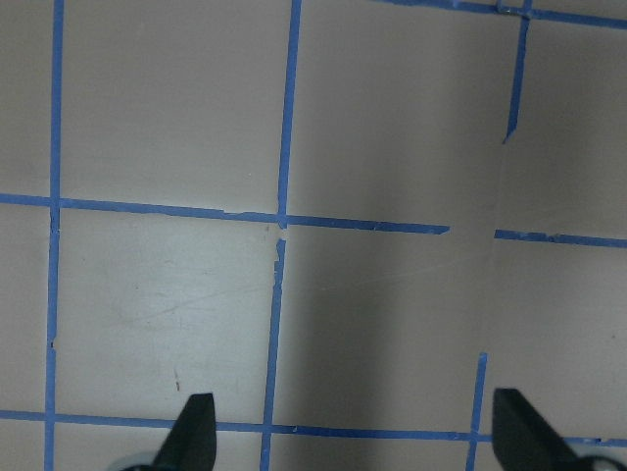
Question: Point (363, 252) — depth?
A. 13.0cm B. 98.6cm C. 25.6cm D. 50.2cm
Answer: D

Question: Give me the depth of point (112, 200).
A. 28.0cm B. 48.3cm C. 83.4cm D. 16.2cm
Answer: B

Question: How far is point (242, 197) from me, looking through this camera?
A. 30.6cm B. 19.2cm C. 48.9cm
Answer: C

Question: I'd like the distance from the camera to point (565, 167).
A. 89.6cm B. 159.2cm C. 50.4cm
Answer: C

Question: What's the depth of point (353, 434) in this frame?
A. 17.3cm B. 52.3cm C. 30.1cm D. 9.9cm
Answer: B

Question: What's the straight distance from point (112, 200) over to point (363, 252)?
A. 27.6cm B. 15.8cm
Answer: A

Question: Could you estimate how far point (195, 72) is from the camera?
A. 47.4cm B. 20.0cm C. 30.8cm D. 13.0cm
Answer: A

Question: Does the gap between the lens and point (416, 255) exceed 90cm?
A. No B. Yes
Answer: A

